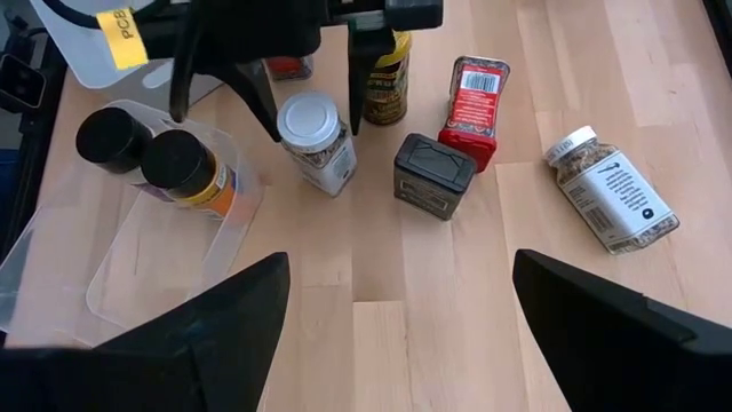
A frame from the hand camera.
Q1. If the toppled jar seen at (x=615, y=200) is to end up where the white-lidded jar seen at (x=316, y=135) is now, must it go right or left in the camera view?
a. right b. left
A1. b

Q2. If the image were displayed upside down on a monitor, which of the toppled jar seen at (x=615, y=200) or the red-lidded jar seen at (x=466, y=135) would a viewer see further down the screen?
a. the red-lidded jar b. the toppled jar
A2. a

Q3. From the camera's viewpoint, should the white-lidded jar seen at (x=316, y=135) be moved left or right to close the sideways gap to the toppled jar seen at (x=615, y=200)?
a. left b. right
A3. b

